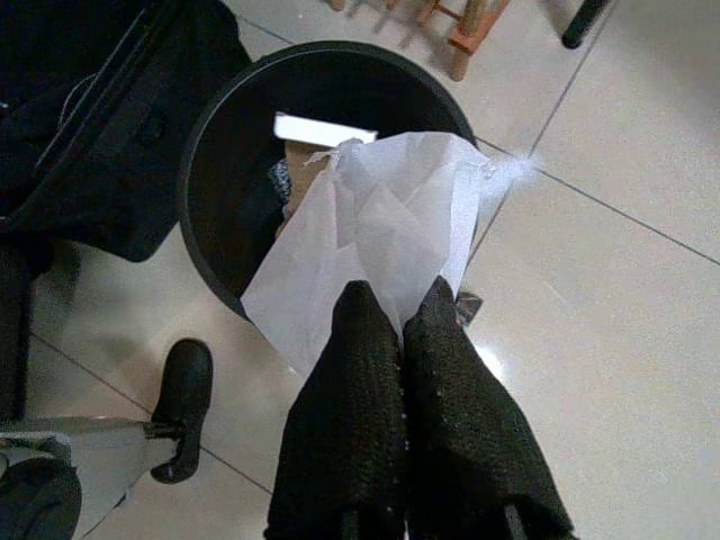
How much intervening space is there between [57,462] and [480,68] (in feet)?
2.056

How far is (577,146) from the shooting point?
598mm

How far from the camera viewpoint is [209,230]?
0.396m

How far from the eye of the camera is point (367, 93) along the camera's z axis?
0.404 m

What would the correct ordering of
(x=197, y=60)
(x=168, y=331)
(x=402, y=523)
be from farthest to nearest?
(x=168, y=331)
(x=197, y=60)
(x=402, y=523)

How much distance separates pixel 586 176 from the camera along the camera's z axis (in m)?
0.594

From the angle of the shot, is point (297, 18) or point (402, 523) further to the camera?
point (297, 18)

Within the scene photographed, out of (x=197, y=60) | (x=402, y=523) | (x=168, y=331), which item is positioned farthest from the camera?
(x=168, y=331)

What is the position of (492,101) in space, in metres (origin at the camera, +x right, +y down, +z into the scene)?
(0.182, -0.220, 0.612)

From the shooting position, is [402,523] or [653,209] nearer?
[402,523]

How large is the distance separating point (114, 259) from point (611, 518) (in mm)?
723

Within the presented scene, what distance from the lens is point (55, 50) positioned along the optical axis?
46.9cm

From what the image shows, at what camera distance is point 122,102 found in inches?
16.15

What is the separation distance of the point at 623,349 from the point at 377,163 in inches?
22.17

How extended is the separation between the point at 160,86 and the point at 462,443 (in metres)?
0.474

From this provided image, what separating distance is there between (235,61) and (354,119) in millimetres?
184

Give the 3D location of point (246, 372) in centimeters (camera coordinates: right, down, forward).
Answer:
(-14.7, 14.4, 60.0)

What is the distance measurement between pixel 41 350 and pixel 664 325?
0.833 metres

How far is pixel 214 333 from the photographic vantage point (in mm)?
610

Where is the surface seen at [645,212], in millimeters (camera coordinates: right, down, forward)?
(372, -67, 581)

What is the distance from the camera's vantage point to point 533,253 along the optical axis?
59.3 cm

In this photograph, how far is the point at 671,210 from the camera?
1.895ft
